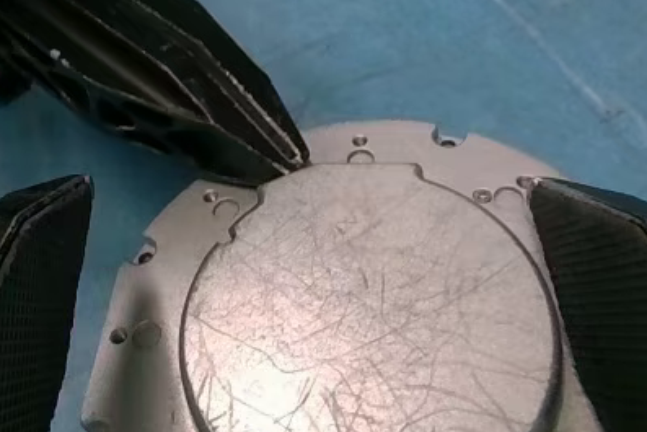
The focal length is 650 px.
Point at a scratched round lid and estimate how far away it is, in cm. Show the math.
Location: (331, 349)
Edge pixels: (108, 325), (556, 325)
Size in the image = 556 - 108 = 448 px
True size: about 6.6 cm
Distance from the camera = focal length * true size / size in the image = 650 * 6.6 / 448 = 9.6 cm
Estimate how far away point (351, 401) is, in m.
0.086
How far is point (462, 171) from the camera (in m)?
0.111
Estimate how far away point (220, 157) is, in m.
0.122
